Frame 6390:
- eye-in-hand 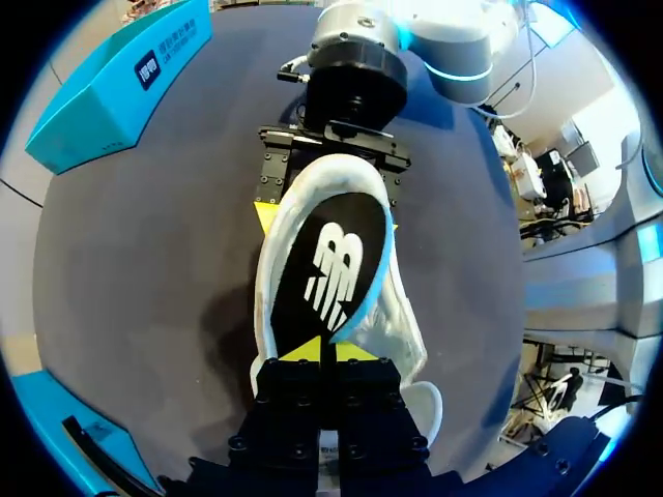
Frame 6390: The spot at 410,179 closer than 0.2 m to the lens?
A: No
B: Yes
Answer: A
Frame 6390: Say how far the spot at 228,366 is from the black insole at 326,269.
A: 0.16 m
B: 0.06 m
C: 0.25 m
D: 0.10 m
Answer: A
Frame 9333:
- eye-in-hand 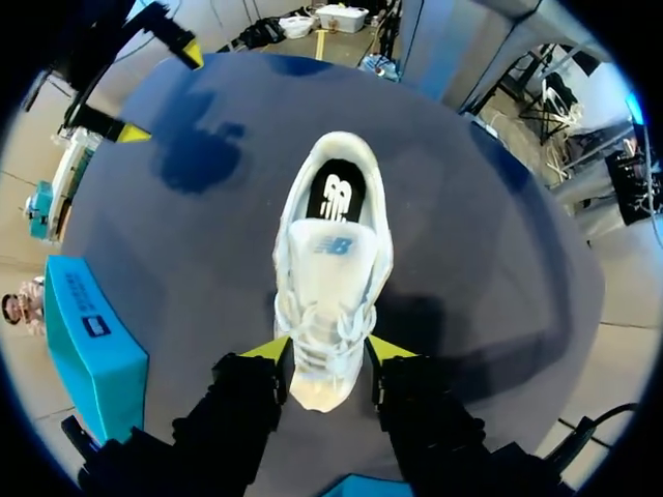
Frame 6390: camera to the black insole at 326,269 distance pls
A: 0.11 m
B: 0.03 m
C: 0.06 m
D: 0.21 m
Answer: A
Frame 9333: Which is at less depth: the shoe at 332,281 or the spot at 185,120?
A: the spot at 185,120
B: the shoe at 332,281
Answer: B
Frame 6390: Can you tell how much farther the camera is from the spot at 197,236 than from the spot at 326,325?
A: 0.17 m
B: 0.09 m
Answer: B
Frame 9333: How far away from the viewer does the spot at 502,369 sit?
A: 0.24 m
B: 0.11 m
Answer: A
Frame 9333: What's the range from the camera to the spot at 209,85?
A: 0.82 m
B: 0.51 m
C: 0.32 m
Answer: C
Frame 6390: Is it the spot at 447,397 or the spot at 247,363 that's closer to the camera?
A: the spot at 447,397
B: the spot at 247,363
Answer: B
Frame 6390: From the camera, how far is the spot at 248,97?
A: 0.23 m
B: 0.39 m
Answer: A
